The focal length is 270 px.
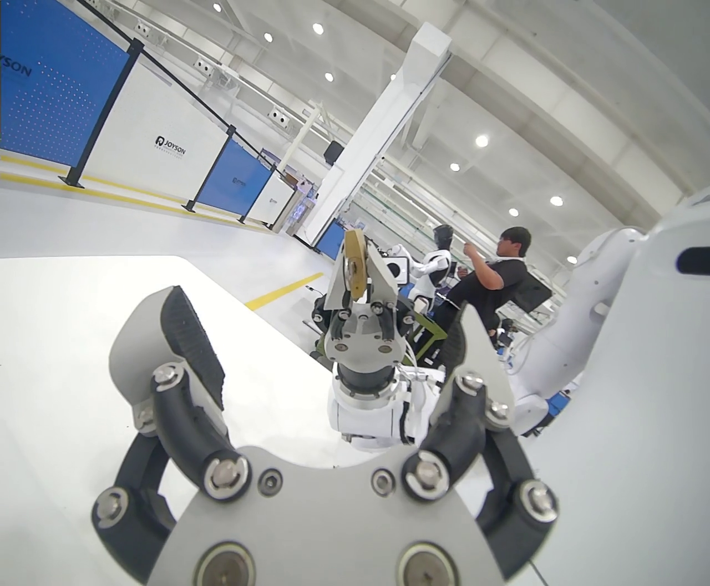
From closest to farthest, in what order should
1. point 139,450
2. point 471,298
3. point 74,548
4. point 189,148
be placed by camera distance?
point 139,450 → point 74,548 → point 471,298 → point 189,148

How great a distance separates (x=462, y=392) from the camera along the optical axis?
3.76 inches

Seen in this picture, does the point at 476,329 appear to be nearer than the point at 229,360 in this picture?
Yes

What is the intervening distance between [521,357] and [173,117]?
3.577 meters

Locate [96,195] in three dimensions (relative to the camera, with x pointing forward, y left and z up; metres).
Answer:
(2.205, 2.109, 0.891)

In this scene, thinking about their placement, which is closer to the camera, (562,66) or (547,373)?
(547,373)

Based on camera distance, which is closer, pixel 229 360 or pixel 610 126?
pixel 229 360

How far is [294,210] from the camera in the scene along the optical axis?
271.33 inches

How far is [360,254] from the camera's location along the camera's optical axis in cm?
18.9

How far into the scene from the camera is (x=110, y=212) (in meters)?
2.153

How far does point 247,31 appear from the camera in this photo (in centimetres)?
647.2

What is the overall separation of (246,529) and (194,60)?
31.155ft

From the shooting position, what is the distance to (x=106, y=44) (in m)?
1.653

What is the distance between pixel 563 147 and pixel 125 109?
7386 mm

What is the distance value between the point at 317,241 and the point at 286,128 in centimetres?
312.1

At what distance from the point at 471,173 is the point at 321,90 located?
455.2 cm

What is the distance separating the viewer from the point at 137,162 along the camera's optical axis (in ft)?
8.688

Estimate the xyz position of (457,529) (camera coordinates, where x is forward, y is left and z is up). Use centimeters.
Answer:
(6.1, -3.0, -5.6)

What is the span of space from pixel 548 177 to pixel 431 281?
580.7 centimetres

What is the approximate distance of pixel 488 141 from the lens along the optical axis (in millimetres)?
5942

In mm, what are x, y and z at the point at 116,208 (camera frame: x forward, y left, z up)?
(2252, 1946, 774)

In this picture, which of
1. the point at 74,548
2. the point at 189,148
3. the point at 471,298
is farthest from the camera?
the point at 189,148

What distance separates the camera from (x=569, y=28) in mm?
3934
